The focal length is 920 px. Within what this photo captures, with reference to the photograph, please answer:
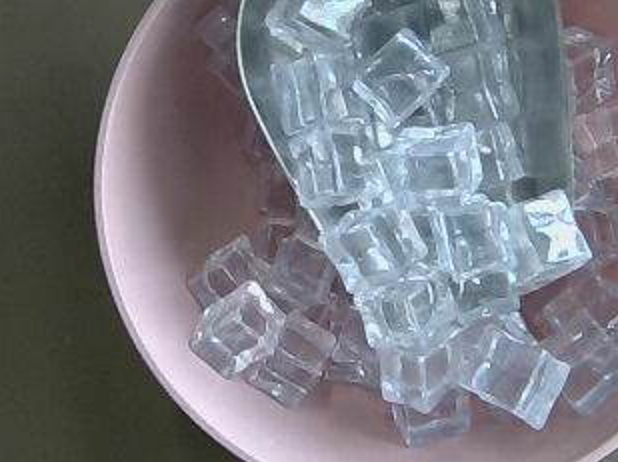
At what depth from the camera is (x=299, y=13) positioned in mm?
282

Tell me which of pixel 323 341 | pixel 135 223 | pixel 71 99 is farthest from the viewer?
pixel 71 99

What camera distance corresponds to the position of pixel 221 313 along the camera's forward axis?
321 millimetres

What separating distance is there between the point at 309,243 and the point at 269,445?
0.235 feet

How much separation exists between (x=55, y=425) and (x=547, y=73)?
247mm

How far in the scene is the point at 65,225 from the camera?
1.276ft

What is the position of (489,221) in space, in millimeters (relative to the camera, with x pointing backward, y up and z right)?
(-282, 3, 55)

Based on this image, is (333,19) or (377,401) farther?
(377,401)

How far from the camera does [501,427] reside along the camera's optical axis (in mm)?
321

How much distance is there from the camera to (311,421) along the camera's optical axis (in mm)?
328

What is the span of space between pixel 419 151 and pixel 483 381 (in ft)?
0.246

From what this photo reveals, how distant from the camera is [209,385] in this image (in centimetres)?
30.8

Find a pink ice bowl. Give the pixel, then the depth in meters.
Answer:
[165,199], 0.329 meters

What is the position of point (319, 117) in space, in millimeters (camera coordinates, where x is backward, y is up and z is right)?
(-287, 36, 3)

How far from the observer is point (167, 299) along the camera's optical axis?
31.8cm

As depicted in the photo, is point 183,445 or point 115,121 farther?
point 183,445

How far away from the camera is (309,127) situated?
0.945 ft
